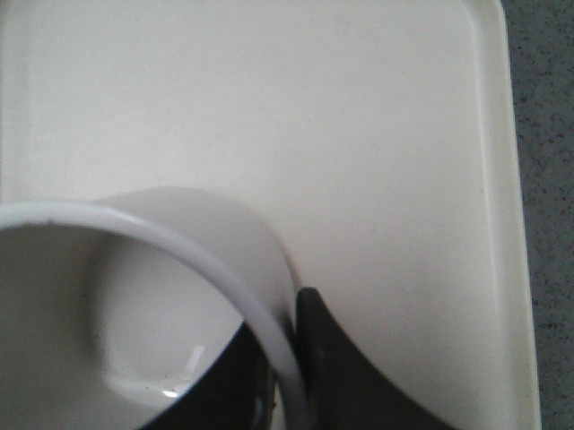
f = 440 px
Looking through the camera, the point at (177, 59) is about 18.8 cm away.
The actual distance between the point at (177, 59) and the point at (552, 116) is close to 17.3 cm.
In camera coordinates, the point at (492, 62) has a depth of 19.9 cm.
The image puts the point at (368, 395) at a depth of 6.9 cm.
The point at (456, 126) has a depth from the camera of 20.0 cm.
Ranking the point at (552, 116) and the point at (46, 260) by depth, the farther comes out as the point at (552, 116).
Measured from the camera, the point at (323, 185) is 19.1 cm away.
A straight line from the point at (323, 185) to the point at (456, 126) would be 6.7 cm long.
